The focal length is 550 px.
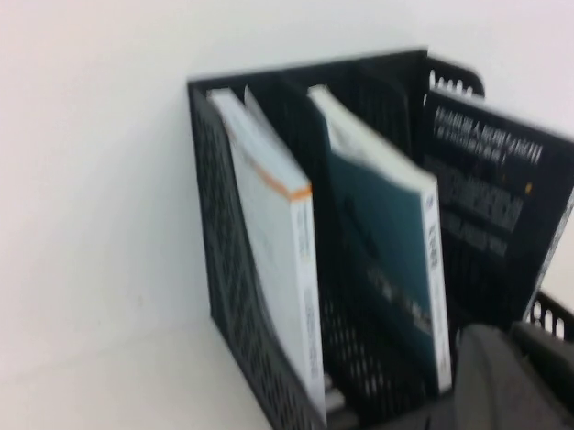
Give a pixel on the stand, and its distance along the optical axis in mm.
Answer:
[260, 362], 496 mm

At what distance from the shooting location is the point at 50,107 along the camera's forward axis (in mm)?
447

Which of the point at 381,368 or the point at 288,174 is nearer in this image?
the point at 288,174

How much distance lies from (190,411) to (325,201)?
0.790ft

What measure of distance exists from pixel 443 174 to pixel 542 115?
0.249 m

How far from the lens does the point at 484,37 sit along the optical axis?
2.015 feet

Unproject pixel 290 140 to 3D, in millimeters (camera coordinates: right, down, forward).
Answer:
(3, -68, 510)

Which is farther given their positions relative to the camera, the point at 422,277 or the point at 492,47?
the point at 492,47

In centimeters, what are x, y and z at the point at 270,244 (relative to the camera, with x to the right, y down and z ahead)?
(-1.1, 2.1, 38.6)

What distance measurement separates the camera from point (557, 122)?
73.4 cm

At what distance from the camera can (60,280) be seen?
520 millimetres

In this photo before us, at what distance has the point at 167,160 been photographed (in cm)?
51.5

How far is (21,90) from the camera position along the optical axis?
0.434 meters

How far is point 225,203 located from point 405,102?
0.669ft

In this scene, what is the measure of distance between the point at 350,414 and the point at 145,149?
1.003 feet

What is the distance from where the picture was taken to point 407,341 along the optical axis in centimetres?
44.9

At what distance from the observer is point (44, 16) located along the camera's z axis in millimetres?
417
